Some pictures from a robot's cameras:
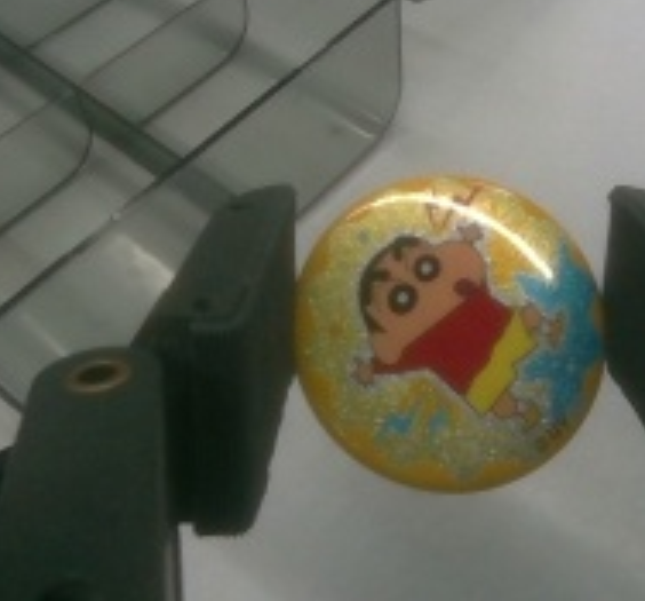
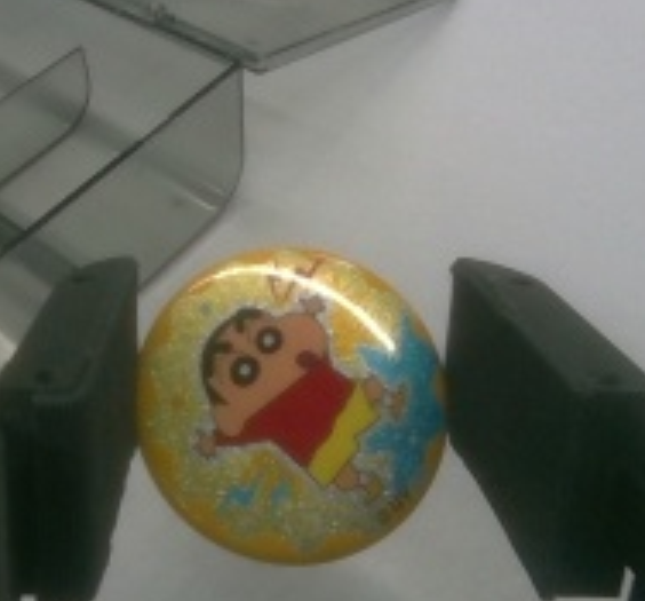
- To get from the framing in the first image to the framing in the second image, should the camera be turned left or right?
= right
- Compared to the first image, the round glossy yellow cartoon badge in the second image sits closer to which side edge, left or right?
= left
